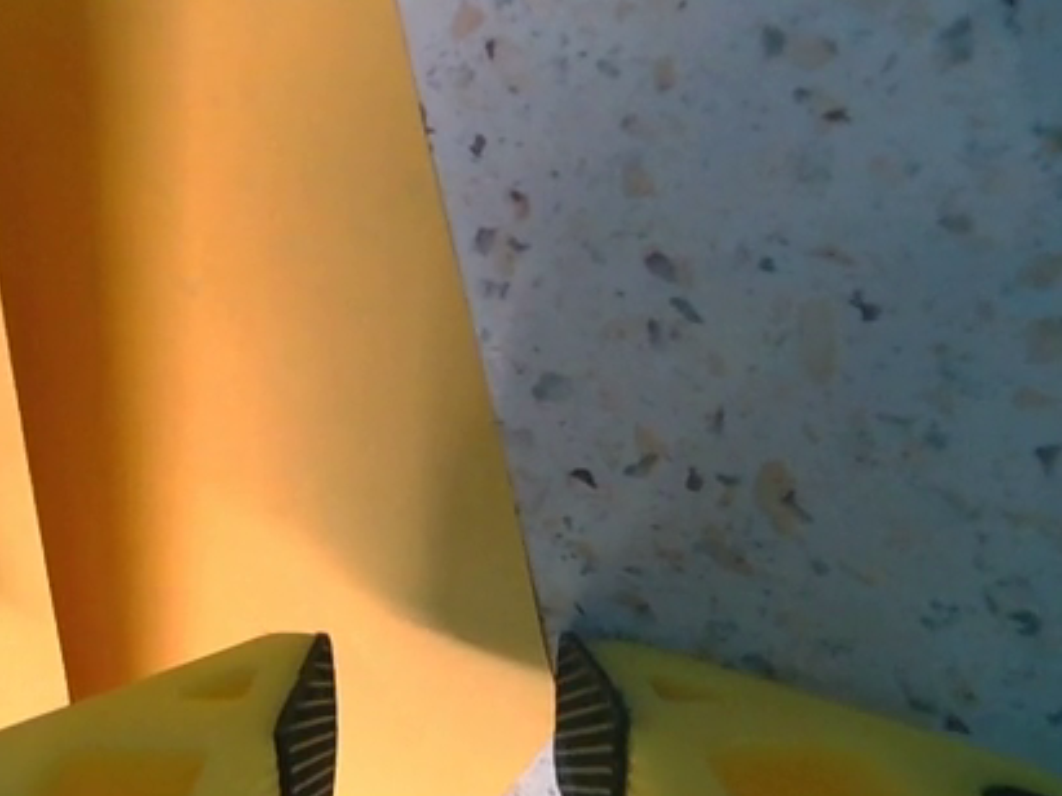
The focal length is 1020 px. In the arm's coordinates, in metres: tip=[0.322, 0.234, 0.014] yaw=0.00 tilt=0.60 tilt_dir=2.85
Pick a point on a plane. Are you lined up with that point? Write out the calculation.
Plane: pixel (202, 249)
Where the gripper would land if lowered vertically: (485, 647)
Offset right in the picture ≈ -0.033 m
Offset up in the picture ≈ 0.036 m
Picture right, in the arm's axes = (cos(yaw), sin(yaw)) = (cos(0.00), sin(0.00)) = (1.000, 0.000)
Picture up, in the arm's axes = (-sin(yaw), cos(yaw)) = (0.000, 1.000)
Move = offset right × picture right + offset up × picture up = -0.033 × (1.000, 0.000) + 0.036 × (0.000, 1.000) = (-0.033, 0.036) m
New position = tip + move = (0.322, 0.234) + (-0.033, 0.036) = (0.289, 0.270) m
Distance to move = √((-0.033)² + 0.036²) = 0.049 m
Lined up (within 0.02 m)? 0.049 ≥ 0.02, so no
